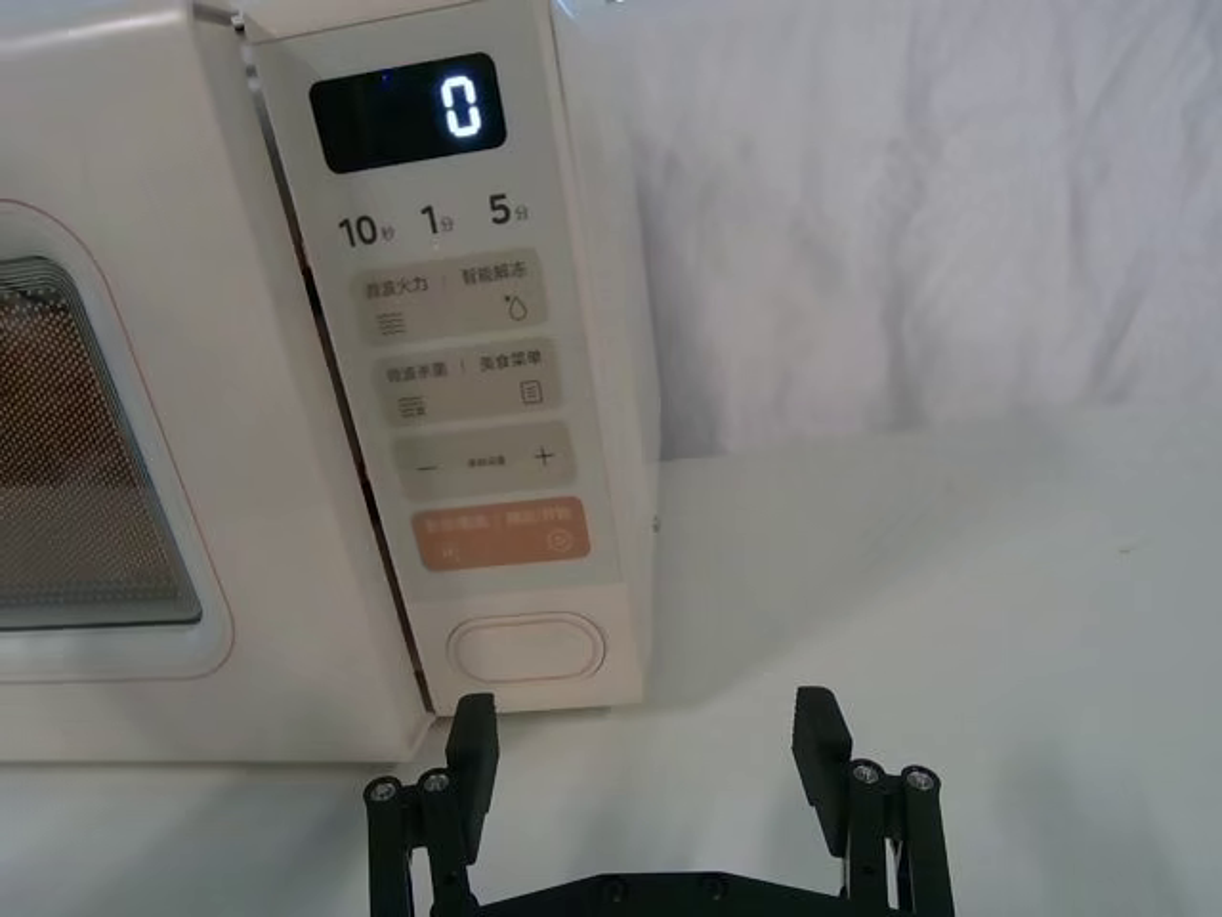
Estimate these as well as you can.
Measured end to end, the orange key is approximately 58 mm.
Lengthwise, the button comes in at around 56 mm.
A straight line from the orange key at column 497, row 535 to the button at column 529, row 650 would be 46 mm long.
